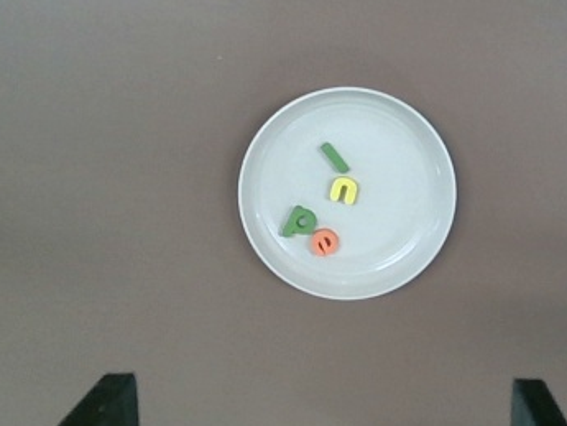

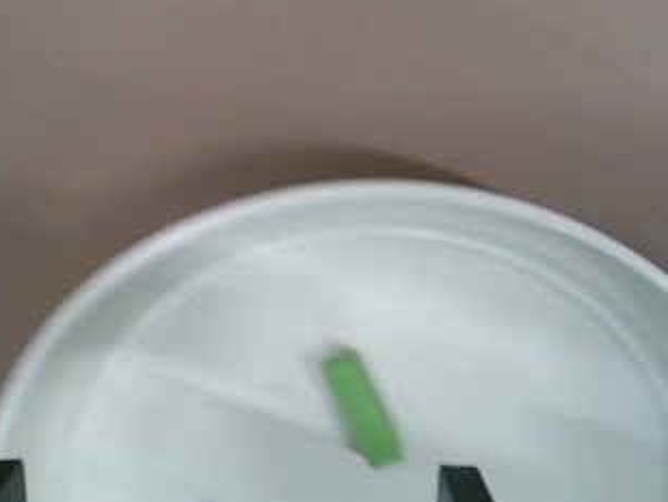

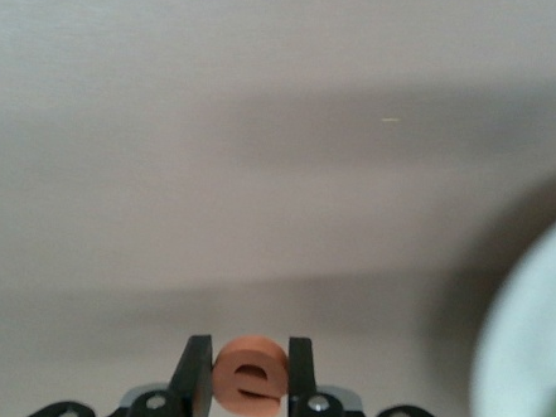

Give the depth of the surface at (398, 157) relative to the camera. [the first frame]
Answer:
23.0in
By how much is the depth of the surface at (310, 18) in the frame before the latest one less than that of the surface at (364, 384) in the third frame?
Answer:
1.8in
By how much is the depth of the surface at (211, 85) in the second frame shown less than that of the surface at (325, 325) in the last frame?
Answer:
1.2in
